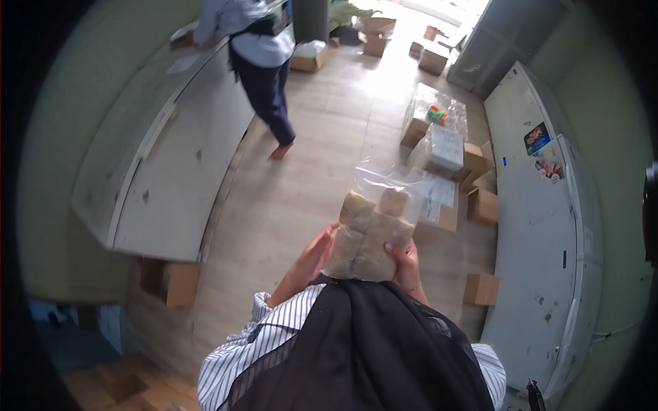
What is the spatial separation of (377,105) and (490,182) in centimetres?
125.6

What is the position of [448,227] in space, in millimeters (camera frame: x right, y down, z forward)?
(594, 72, 1048)

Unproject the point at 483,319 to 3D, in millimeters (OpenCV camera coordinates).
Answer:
(1294, 956, 1398)

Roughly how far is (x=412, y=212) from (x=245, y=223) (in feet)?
4.283

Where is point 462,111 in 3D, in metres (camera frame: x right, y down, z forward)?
(1.047, -0.874, 1.416)

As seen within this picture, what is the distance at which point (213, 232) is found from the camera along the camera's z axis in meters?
1.376

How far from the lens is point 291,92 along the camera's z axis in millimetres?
1753

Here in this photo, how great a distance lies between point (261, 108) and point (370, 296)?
133.2cm

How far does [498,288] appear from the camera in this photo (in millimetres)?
1200

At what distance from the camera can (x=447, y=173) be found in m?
1.211

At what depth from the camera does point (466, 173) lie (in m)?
1.301

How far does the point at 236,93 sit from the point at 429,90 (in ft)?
4.925

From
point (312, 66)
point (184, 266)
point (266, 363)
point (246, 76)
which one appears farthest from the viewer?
point (312, 66)

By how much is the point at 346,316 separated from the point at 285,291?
182mm

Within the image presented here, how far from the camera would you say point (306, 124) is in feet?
5.242

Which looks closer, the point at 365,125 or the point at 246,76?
the point at 246,76

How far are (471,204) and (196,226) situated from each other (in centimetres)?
211.0

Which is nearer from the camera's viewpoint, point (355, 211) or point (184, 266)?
point (355, 211)

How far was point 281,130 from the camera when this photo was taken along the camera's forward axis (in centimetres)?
137.7

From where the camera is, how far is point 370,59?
1.931 metres

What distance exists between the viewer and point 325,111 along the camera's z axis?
1.606 meters

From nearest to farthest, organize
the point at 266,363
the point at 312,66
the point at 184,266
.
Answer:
the point at 266,363 < the point at 184,266 < the point at 312,66

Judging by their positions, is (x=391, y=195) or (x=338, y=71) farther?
(x=338, y=71)
